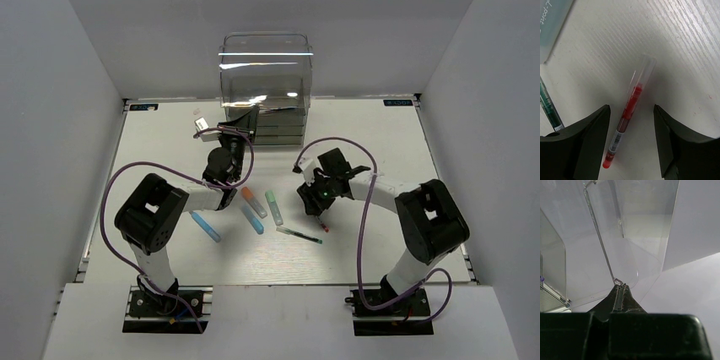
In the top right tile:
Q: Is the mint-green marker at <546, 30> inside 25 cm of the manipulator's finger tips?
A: Yes
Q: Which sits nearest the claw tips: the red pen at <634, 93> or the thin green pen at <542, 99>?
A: The red pen
